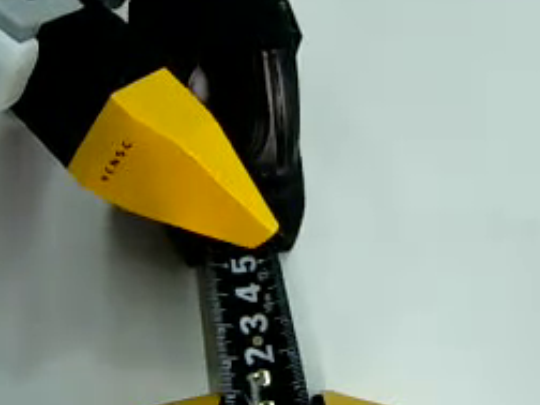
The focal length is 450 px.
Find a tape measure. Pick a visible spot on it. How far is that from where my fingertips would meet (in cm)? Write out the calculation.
Where the fingertips would meet: at (285, 376), depth ≈ 12.5 cm
Tape measure: at (249, 326), depth ≈ 12.7 cm
Ahead = object depth - fingertip depth = 12.7 - 12.5 = 0.2 cm
Right of the fingertips ≈ -1.1 cm
Down from the fingertips ≈ -1.6 cm
Distance = √(ahead² + right² + down²) = √(0.2² + (-1.1)² + (-1.6)²) = 2.0 cm
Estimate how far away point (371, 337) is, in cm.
14.2
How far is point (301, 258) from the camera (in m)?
0.16
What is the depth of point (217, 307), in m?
0.13
